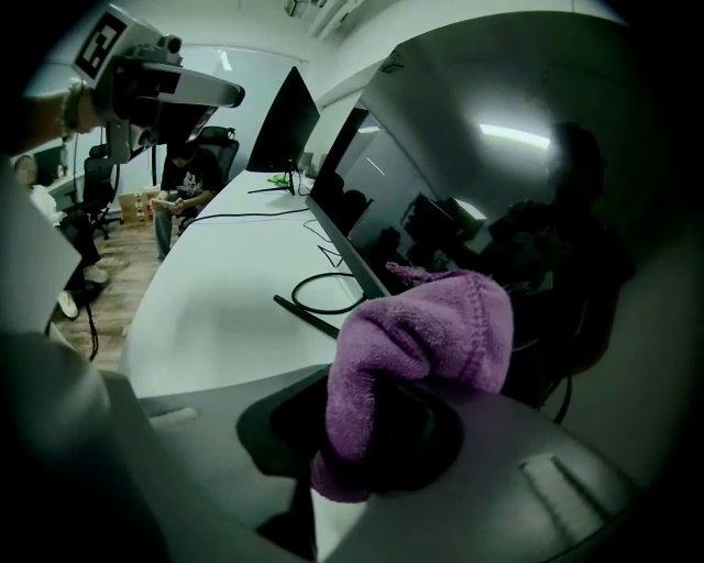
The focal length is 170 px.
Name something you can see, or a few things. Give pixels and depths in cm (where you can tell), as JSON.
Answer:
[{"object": "person", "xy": [182, 186]}, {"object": "screen", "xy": [517, 219]}, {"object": "cloth", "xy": [424, 353], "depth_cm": 7.3}]

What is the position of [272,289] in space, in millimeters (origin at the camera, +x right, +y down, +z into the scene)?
(-127, 13, 251)

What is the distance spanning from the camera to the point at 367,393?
2.69 inches

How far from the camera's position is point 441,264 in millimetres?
91

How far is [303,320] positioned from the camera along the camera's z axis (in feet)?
0.737

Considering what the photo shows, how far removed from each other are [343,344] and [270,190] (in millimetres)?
839

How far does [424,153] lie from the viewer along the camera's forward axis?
10.5 centimetres

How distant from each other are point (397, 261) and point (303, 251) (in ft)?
0.985

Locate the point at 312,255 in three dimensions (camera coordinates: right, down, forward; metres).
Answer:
(-0.088, -0.059, 0.371)

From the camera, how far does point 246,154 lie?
178.2cm

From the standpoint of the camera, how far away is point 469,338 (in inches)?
2.56

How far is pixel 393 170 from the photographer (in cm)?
13.0

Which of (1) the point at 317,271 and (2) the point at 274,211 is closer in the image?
(1) the point at 317,271

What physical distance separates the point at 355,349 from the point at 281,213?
555 mm

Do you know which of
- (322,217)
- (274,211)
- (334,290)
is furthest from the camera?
(274,211)

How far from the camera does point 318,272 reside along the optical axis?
328 mm

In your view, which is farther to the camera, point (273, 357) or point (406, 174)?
point (273, 357)

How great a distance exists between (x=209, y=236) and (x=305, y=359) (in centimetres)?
33.8
